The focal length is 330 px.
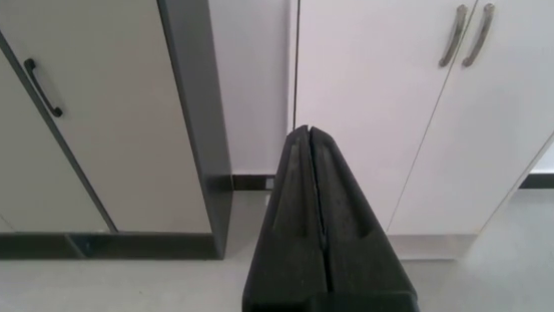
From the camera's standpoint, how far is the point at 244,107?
3.097ft

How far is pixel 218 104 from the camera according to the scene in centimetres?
88.0

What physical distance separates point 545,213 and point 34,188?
1.48 meters

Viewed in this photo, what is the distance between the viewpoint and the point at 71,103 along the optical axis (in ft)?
1.90

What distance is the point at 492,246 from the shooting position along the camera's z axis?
3.313ft

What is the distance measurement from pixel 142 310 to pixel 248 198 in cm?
44.6

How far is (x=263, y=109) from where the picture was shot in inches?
37.32

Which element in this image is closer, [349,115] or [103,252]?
[349,115]

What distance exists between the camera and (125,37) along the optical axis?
487mm

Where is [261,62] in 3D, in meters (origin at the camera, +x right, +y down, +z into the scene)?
(-0.040, -0.238, 0.845)

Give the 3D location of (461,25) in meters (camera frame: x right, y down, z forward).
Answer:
(0.267, -0.189, 0.472)

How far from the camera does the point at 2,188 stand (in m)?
0.75

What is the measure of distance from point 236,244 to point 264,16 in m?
0.66

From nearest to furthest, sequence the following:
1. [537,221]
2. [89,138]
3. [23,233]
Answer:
[89,138]
[23,233]
[537,221]

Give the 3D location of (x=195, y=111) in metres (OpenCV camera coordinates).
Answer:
(-0.154, -0.083, 0.628)

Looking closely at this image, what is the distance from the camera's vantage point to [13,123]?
2.025 ft

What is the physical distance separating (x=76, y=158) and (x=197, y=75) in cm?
29.9

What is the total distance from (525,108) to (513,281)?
61.4 centimetres

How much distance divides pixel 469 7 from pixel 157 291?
3.164ft

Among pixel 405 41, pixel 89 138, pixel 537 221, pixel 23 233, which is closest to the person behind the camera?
pixel 405 41

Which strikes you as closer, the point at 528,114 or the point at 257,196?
the point at 528,114

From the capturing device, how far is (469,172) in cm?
70.8
